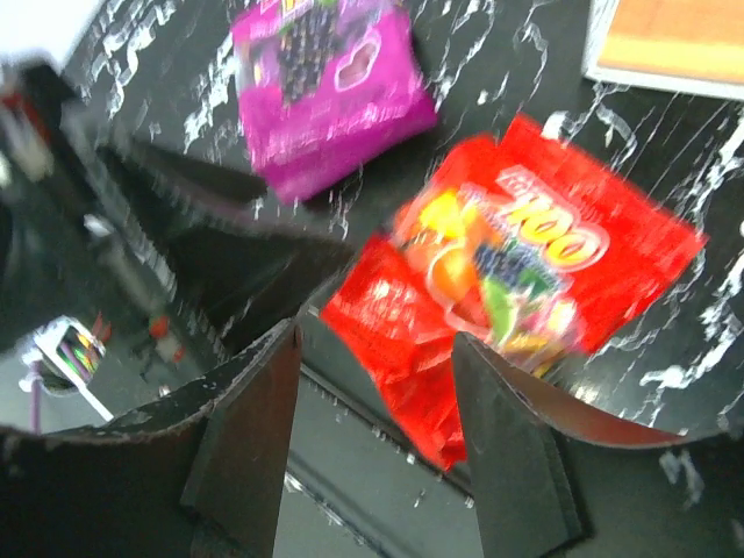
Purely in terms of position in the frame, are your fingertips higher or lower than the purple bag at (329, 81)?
lower
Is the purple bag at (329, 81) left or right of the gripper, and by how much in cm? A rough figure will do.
left: 3 cm
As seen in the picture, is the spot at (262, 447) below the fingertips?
yes
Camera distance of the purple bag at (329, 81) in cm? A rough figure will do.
31 cm
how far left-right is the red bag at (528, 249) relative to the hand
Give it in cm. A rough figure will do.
right: 8 cm
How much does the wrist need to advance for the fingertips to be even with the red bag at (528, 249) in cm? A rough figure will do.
8 cm
